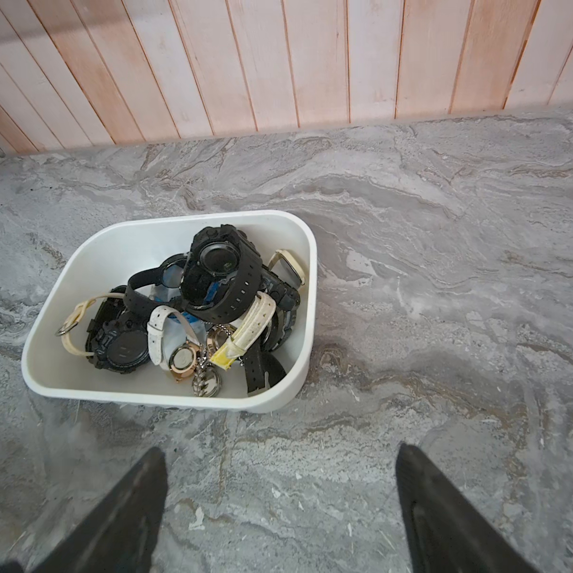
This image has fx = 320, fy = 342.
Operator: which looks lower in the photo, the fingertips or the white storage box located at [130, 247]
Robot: the fingertips
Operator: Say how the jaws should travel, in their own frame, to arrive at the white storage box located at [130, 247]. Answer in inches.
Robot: 6.7 inches left; 1.4 inches down; 10.4 inches forward
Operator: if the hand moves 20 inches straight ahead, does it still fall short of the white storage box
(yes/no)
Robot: no
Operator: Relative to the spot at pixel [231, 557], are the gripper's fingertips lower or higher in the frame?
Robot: higher
